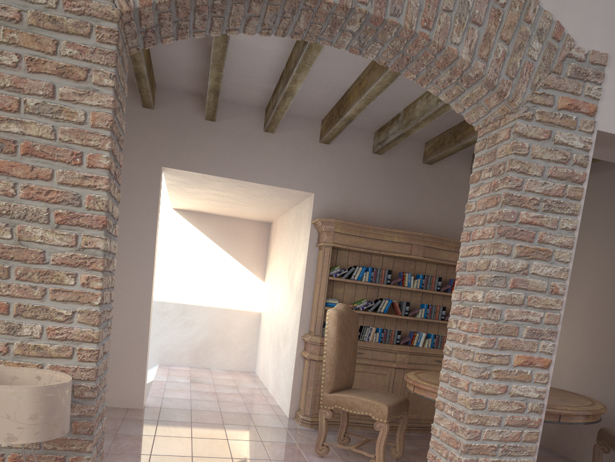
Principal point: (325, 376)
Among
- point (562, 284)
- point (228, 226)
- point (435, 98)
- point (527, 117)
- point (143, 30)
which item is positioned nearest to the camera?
point (143, 30)

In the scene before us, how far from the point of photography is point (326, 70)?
399 centimetres

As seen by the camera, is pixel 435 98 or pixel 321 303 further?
pixel 321 303

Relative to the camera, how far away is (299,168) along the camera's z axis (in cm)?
519

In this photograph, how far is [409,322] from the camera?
5675 millimetres

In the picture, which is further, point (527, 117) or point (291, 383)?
point (291, 383)

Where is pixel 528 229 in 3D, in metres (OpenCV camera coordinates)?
(0.99, -0.72, 2.67)

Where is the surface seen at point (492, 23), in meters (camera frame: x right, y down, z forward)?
(0.75, -1.59, 2.45)

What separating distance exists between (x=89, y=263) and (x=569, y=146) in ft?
7.52

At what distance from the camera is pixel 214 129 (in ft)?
16.2

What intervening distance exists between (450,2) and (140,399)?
4085 mm

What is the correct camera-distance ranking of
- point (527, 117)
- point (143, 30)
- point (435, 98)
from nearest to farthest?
point (143, 30), point (527, 117), point (435, 98)

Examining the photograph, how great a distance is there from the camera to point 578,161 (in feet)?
8.76

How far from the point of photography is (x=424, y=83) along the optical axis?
2.78 meters

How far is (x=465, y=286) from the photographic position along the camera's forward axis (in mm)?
2927

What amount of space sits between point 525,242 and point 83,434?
225 centimetres

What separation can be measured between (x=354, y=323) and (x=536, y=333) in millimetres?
1911

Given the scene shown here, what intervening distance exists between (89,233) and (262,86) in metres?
2.93

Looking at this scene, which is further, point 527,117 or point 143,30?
point 527,117

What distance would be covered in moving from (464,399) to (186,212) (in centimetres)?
613

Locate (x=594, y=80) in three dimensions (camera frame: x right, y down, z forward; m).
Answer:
(1.29, -1.42, 2.62)

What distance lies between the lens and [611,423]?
192 inches

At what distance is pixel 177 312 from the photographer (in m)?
7.95
